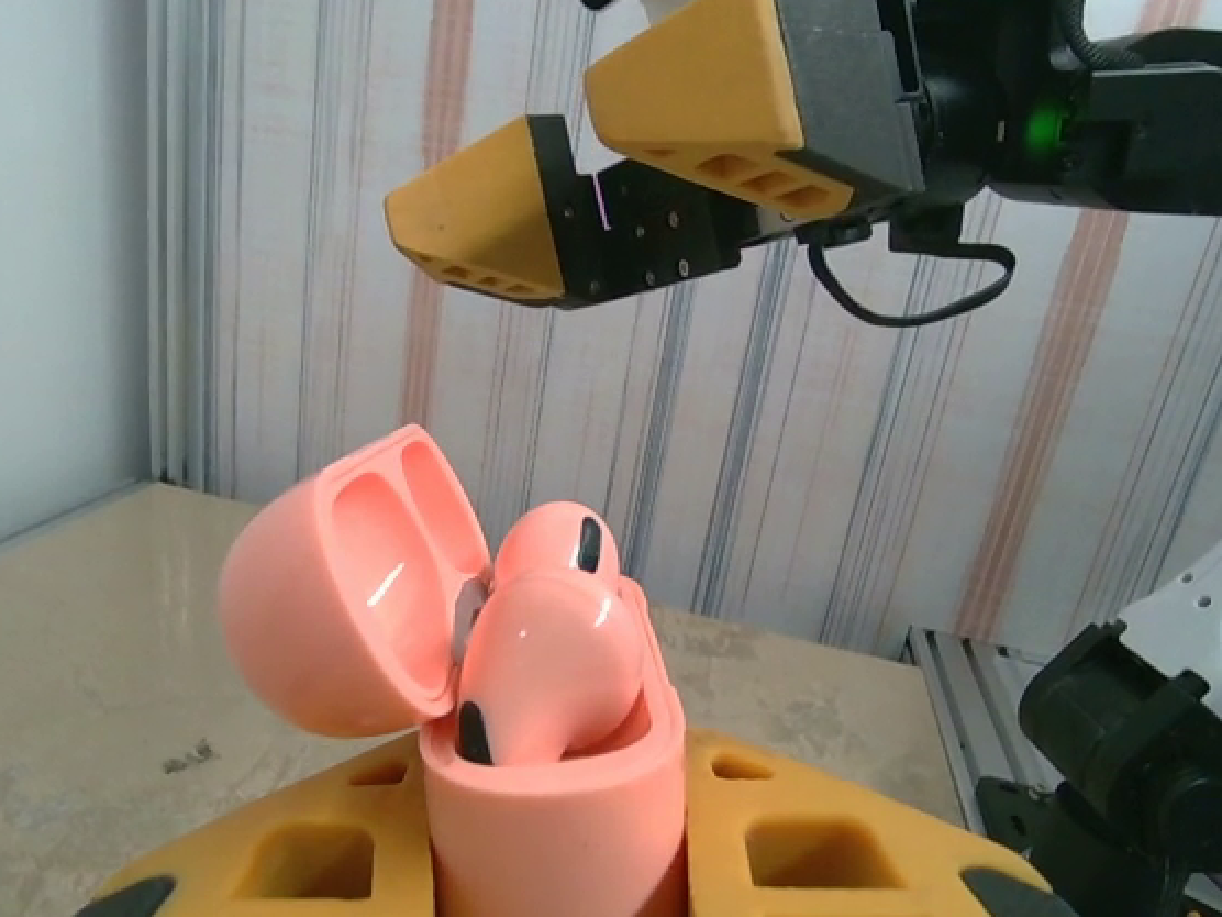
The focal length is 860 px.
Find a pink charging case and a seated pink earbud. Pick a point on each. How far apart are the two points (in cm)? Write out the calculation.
Pink charging case: pixel (352, 575), depth ≈ 6.8 cm
Seated pink earbud: pixel (552, 667), depth ≈ 6.6 cm
Gap across the image ≈ 1.7 cm
Depth gap = 6.8 - 6.6 = 0.2 cm
Distance = √(gap across the image² + depth gap²) = √(1.7² + 0.2²) = 1.7 cm
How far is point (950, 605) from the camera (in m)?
0.731
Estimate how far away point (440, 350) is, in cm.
78.8
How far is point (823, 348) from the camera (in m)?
0.703
